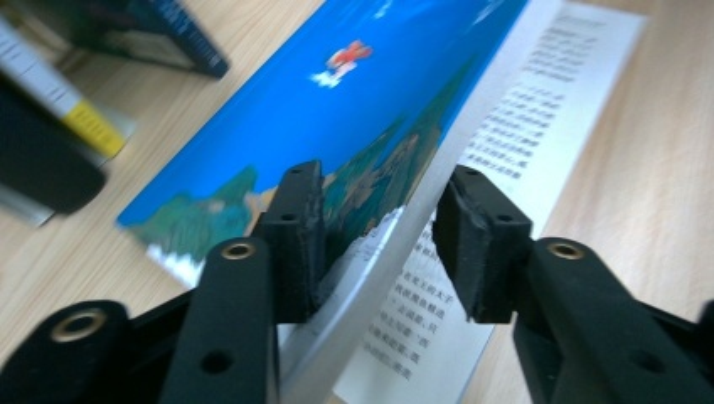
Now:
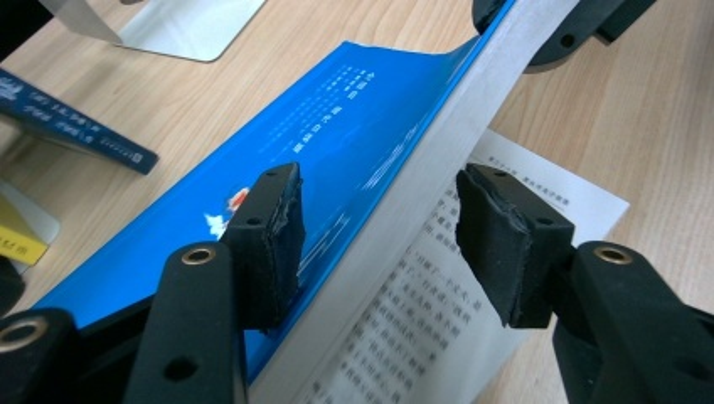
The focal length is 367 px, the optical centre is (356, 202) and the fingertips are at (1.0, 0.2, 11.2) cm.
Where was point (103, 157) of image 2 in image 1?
[181, 58]
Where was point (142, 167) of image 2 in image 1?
[216, 71]
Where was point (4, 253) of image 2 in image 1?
[90, 139]
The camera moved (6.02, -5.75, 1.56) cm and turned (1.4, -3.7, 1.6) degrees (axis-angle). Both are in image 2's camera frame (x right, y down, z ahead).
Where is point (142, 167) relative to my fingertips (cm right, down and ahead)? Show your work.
In image 1: (216, 71)
Lens distortion: small
Without the rotation = (216, 71) rotated by (-1.4, 3.7, -1.6) degrees = (240, 87)
Shift in x = 240 - 142 = 98 px
Pixels from centre = 240 - 356 = -116 px
Depth = (focal length * move right - pixels from centre * move ahead) / shift = (367 * 6.02 - (-116) * 1.56) / 98 = (2209.34 - (-180.96)) / 98 = 2390.3 / 98 = 24.4 cm
Right of the camera: about -14.4 cm
Down from the camera: about -2.3 cm
From the fingertips = (right, down, depth) - fingertips = (-14.4, -2.3, 24.4) - (1.0, 0.2, 11.2) = (-15.4, -2.5, 13.2) cm
Between the fingers? no
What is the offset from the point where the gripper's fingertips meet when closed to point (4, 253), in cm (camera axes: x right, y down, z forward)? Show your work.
In image 1: (90, 139)
Lens distortion: small
Without the rotation = (90, 139) rotated by (-1.4, 3.7, -1.6) degrees = (124, 157)
Shift in x = 124 - 4 = 120 px
Pixels from centre = 124 - 356 = -232 px
Depth = (focal length * move right - pixels from centre * move ahead) / shift = (367 * 6.02 - (-232) * 1.56) / 120 = (2209.34 - (-361.92)) / 120 = 2571.26 / 120 = 21.4 cm
Right of the camera: about -20.8 cm
Down from the camera: about 3.0 cm
From the fingertips = (right, down, depth) - fingertips = (-20.8, 3.0, 21.4) - (1.0, 0.2, 11.2) = (-21.8, 2.8, 10.2) cm
Between the fingers? no
